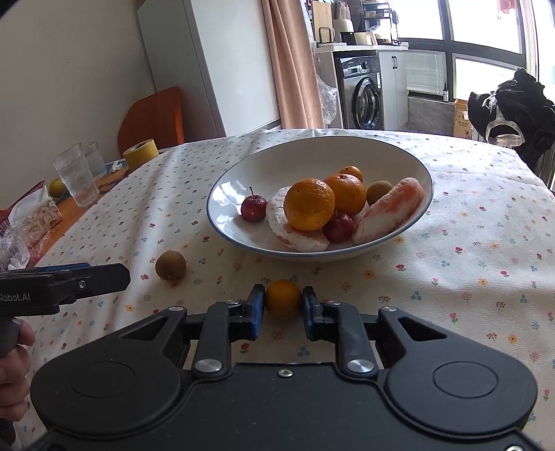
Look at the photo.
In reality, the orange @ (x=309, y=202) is 3.8 centimetres wide.
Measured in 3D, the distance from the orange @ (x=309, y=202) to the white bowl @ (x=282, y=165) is 13.3 centimetres.
